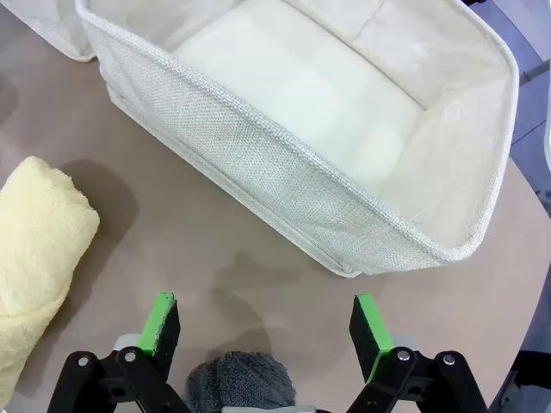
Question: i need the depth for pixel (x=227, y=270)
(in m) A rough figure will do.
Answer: ~0.24 meters.

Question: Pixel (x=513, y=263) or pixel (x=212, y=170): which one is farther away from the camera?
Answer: Pixel (x=513, y=263).

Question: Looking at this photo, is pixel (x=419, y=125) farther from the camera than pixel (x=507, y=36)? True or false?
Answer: False.

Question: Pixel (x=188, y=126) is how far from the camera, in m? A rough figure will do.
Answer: ~0.17 meters.

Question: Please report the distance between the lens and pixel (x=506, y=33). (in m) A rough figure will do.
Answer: ~1.79 meters.

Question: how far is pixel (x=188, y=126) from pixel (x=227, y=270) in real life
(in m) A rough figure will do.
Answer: ~0.12 meters.

